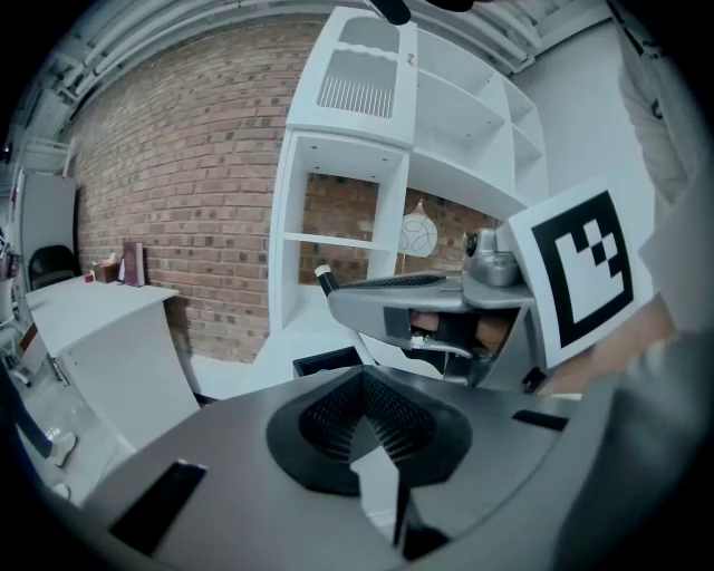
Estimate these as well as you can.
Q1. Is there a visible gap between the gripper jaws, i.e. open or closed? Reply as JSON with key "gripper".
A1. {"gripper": "open"}

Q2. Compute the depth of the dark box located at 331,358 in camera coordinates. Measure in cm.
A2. 18.6 cm

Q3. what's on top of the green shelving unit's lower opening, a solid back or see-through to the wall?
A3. The shelving unit is white, not green; see-through to the wall.

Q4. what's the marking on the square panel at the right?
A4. It has a black-and-white fiducial-style pattern with a thick black square border.

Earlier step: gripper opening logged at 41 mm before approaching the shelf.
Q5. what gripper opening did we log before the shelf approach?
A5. The logged gripper opening was 41 mm.

